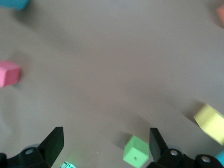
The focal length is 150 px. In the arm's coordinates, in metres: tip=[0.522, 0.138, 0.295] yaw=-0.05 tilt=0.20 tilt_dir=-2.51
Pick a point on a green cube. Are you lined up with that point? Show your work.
Green cube: pixel (136, 149)
Where the gripper would land: (128, 73)
Gap right in the image ≈ 0.031 m
Gap up in the image ≈ -0.224 m
Image right, in the arm's axes = (cos(yaw), sin(yaw)) = (cos(-0.05), sin(-0.05)) = (0.999, -0.050)
Image up, in the arm's axes = (-sin(yaw), cos(yaw)) = (0.050, 0.999)
Move = gap right × image right + gap up × image up = 0.031 × (0.999, -0.050) + (-0.224) × (0.050, 0.999) = (0.020, -0.225) m
Target = tip + move = (0.522, 0.138) + (0.020, -0.225) = (0.542, -0.087) m
Distance to move = √(0.020² + (-0.225)²) = 0.226 m
Lined up (within 0.02 m)? 0.226 ≥ 0.02, so no
